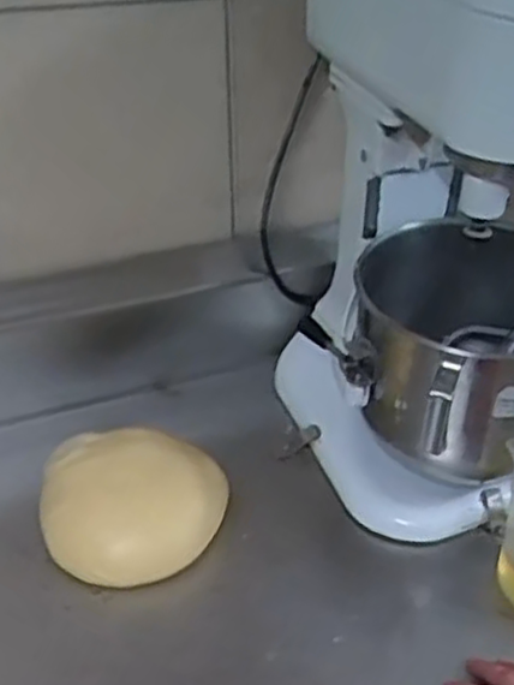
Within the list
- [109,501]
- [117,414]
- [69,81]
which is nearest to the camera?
[109,501]

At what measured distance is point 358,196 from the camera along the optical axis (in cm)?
91.3

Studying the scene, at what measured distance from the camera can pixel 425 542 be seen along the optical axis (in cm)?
85.4

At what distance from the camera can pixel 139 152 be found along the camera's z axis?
993 millimetres

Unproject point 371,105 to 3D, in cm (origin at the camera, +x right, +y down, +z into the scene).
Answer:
(11.0, -22.2, 82.2)

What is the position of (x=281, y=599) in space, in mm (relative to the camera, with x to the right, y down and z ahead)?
(23, 250, 799)

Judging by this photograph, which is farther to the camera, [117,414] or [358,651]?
[117,414]

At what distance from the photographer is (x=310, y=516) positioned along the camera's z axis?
0.88 metres

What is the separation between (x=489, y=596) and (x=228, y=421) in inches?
16.85

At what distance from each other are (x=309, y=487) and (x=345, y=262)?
0.872 ft

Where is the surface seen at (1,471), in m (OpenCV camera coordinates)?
(-0.304, 0.157, 1.030)

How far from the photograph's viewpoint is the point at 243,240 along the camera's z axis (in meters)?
1.07

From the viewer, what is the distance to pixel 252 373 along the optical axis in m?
1.10

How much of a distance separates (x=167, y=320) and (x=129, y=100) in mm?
245

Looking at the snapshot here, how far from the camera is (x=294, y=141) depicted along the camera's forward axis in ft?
3.23

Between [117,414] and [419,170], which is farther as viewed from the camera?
[117,414]

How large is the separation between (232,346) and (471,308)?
32.3 centimetres

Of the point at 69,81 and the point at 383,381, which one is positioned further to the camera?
the point at 69,81

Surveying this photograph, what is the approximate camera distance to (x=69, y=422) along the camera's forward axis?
1.03m

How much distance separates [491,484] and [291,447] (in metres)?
0.23

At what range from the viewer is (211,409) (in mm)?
1088

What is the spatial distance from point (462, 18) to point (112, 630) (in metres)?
0.60

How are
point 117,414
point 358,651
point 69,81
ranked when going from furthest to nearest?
1. point 117,414
2. point 69,81
3. point 358,651
